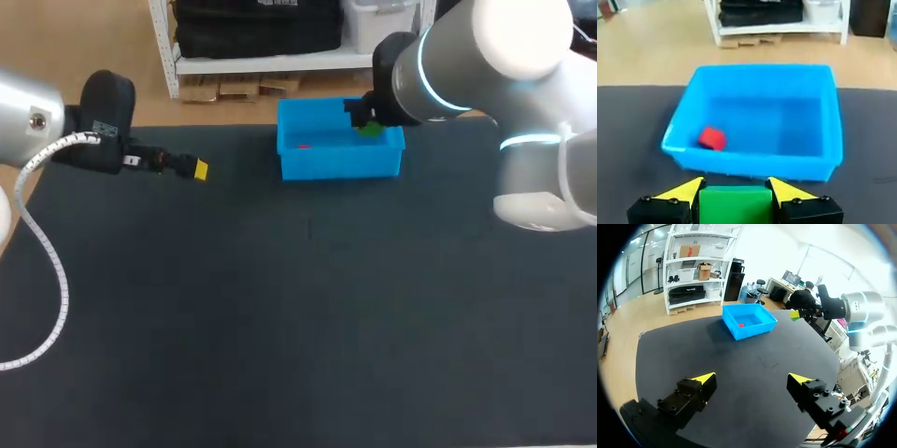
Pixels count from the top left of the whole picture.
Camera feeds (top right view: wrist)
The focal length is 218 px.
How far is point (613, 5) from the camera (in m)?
3.346
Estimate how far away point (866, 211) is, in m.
0.227
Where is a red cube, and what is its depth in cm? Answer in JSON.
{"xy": [713, 137], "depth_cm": 31.7}
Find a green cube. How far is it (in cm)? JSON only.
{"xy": [734, 221], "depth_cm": 8.7}
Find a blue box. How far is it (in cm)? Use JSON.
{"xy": [752, 164], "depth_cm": 25.5}
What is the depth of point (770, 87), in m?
0.368
